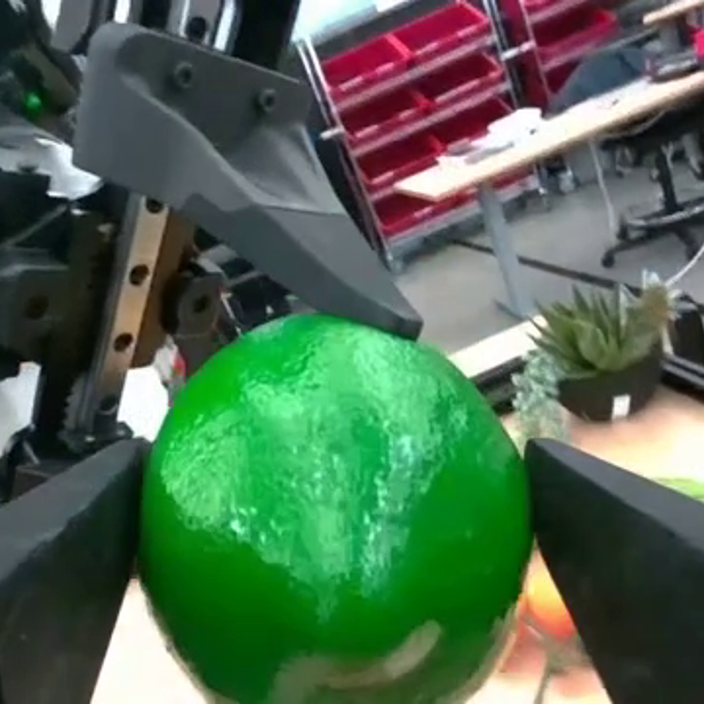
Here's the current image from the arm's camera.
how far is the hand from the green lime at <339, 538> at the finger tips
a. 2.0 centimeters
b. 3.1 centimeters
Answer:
b
